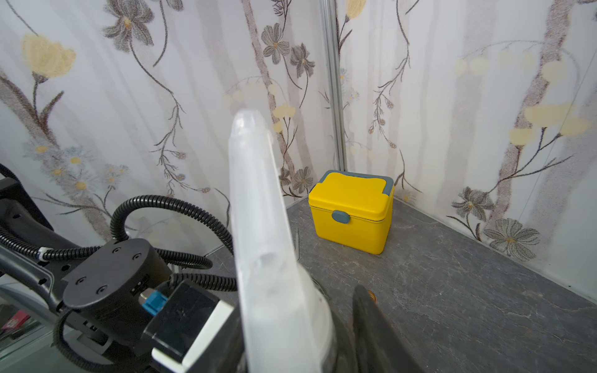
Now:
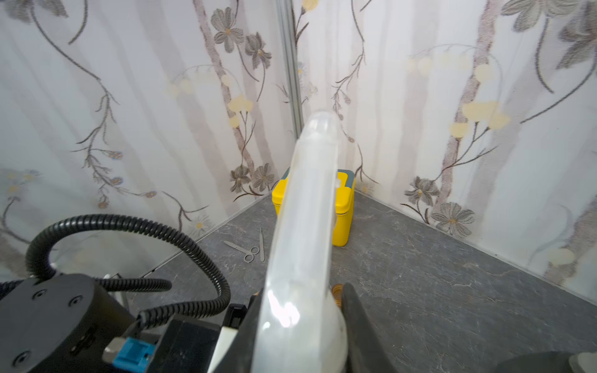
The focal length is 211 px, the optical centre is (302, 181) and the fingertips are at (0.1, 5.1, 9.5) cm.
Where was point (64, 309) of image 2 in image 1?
[129, 261]
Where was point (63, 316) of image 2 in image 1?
[128, 265]
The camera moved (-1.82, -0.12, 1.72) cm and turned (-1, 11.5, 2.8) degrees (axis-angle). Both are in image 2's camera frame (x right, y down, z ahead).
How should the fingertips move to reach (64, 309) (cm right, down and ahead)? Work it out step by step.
In image 1: (129, 261)
Lens distortion: small, but non-square pixels can throw off triangulation
Depth by eye ≈ 12.4 cm
Right of the camera ≈ -14.0 cm
Down from the camera ≈ 7.0 cm
From the fingertips = (right, down, depth) - fingertips = (-14.0, 7.0, 12.4) - (0.1, 5.1, 9.5) = (-14.1, 1.9, 2.9) cm
Between the fingers? no
